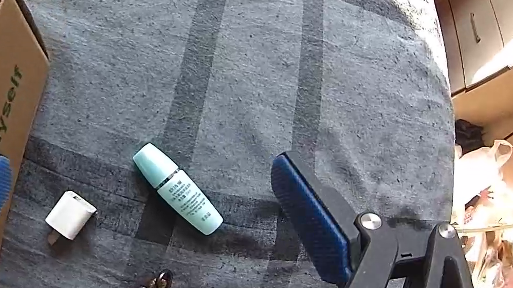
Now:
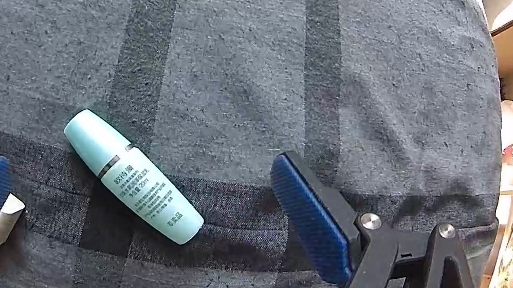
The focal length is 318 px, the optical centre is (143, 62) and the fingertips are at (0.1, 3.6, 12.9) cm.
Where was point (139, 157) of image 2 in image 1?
[184, 176]
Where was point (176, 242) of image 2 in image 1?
[204, 234]
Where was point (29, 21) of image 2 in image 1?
[103, 75]
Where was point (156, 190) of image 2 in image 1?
[195, 197]
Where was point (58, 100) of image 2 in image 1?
[127, 135]
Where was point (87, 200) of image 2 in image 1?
[143, 205]
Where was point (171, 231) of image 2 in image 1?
[202, 225]
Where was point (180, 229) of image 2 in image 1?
[208, 224]
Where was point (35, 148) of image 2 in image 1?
[107, 167]
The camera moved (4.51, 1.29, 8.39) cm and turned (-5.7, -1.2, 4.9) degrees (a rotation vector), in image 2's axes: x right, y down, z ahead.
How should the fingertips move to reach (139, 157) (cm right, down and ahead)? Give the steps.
Match in image 1: (184, 176)
Lens distortion: small
Without the rotation = (184, 176) rotated by (5.7, 1.2, -4.9) degrees = (198, 138)
Disparity in x = 198 - 139 = 59 px
Pixels from centre = 198 - 143 = 55 px
Depth = (focal length * move right - pixels from centre * move ahead) / disparity = (318 * 4.51 - 55 * 8.39) / 59 = (1434.18 - 461.45) / 59 = 972.73 / 59 = 16.5 cm
Right of the camera ≈ -0.2 cm
Down from the camera ≈ 5.1 cm
Offset = (right, down, depth) - fingertips = (-0.2, 5.1, 16.5) - (0.1, 3.6, 12.9) = (-0.3, 1.5, 3.6) cm
Would the fingertips close on that exact spot? no
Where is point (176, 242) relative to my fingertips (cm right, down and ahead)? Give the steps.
Match in image 1: (204, 234)
Lens distortion: too large to triangulate
Estimated depth ≈ 14.3 cm
Right of the camera ≈ 1.7 cm
Down from the camera ≈ 9.2 cm
Offset = (right, down, depth) - fingertips = (1.7, 9.2, 14.3) - (0.1, 3.6, 12.9) = (1.6, 5.6, 1.4) cm
Would the fingertips close on that exact spot? no
